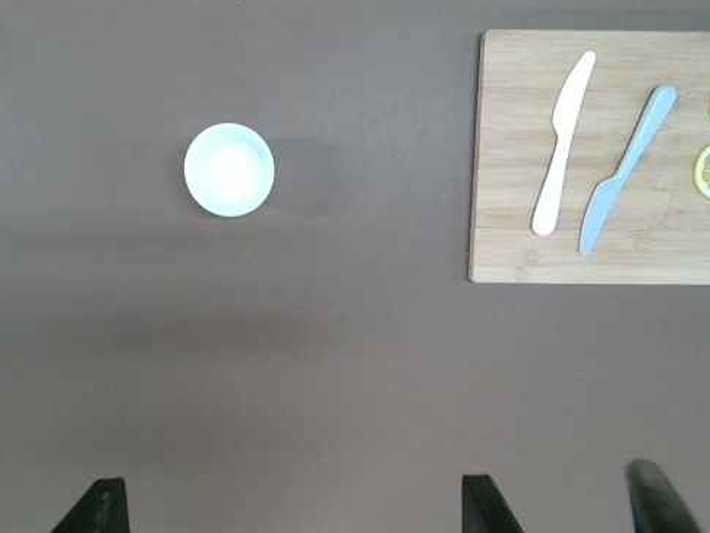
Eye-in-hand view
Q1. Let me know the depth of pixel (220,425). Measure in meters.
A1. It's roughly 0.593 m from the lens.

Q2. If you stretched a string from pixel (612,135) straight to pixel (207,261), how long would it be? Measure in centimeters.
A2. approx 41.0 cm

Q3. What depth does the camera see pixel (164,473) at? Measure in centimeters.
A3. The camera is 60.0 cm from pixel (164,473).

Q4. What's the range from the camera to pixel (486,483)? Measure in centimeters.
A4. Around 13.7 cm.

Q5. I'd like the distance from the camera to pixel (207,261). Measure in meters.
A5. That's 0.564 m.

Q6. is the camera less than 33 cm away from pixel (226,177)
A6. No.

